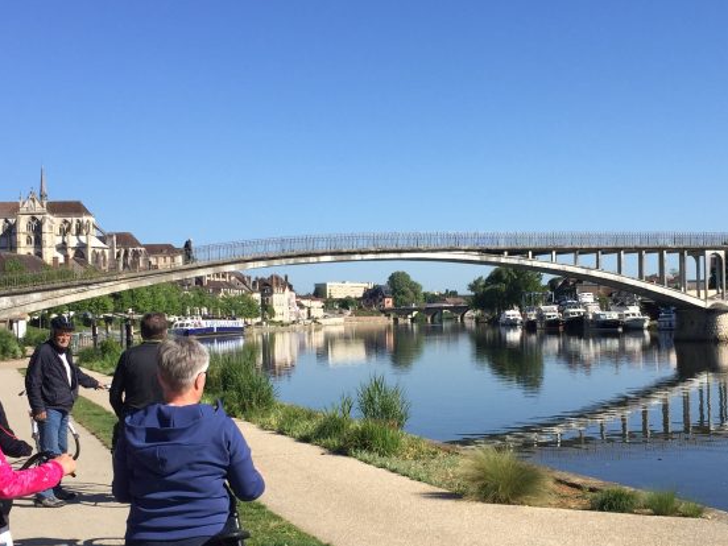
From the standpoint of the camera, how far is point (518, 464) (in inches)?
444

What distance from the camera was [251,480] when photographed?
141 inches

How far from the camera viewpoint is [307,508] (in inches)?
384

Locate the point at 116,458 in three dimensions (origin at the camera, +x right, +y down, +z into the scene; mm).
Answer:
(-981, 741, 3699)

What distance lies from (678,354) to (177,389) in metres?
58.8

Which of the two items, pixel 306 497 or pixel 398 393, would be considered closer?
pixel 306 497

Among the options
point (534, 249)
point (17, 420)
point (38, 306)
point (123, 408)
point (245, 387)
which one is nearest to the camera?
point (123, 408)

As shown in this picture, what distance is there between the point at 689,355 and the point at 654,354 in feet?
11.0

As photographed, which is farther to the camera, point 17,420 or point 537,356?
point 537,356

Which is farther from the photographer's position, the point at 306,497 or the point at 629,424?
the point at 629,424

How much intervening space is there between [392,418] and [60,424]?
8.34m

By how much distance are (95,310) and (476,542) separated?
227 feet

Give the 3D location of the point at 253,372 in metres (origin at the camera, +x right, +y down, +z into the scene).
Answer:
(-2.73, 2.51, 23.09)

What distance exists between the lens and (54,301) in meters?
55.2

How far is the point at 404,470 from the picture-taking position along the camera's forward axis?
1261cm

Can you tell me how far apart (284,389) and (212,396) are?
16.5 meters

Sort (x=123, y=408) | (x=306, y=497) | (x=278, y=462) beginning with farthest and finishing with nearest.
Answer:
(x=278, y=462) > (x=306, y=497) > (x=123, y=408)

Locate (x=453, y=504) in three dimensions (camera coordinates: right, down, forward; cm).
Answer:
(99, 259, 1009)

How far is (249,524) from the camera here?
870 centimetres

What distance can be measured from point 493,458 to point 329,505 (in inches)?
95.4

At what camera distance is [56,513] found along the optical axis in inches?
370

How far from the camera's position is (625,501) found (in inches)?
403

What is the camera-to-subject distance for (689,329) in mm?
70581
